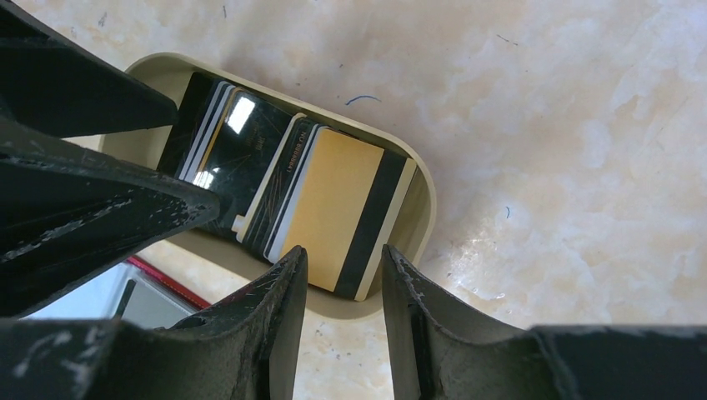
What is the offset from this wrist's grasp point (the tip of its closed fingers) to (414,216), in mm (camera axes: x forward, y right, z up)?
(43, 36, 13)

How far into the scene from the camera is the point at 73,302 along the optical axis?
273 millimetres

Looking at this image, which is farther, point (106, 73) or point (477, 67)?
point (477, 67)

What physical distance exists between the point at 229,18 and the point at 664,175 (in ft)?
0.870

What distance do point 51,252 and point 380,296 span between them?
0.146 meters

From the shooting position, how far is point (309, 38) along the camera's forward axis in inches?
8.52

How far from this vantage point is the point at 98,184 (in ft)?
0.369

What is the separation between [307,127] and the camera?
20.1cm

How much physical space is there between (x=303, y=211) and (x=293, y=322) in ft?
0.326

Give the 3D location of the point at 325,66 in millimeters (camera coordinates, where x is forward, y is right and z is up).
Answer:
(217, -17, 82)

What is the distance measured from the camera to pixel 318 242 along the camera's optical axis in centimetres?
20.1

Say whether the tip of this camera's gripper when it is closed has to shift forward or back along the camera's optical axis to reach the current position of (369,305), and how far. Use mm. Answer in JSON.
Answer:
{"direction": "forward", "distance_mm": 49}

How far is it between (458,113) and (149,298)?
0.238m

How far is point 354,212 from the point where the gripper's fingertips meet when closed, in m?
0.050

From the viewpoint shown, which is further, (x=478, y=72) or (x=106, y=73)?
(x=478, y=72)

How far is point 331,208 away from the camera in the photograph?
19.7 cm

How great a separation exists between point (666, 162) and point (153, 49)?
313 mm

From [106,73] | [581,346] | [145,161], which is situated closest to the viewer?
[581,346]

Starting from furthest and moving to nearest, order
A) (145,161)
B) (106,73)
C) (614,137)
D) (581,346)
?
1. (145,161)
2. (614,137)
3. (106,73)
4. (581,346)

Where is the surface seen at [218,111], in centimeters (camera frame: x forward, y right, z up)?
(20.4, -7.7, 5.2)

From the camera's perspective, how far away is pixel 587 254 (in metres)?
0.201

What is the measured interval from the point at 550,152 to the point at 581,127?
2.0 cm

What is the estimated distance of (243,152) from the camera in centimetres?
20.8

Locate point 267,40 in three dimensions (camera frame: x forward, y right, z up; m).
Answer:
(0.222, -0.054, 0.100)

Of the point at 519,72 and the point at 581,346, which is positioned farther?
the point at 519,72

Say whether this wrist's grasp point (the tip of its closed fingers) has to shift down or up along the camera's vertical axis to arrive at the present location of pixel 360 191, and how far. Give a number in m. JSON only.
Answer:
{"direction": "up", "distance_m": 0.026}

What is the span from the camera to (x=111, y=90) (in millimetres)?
173
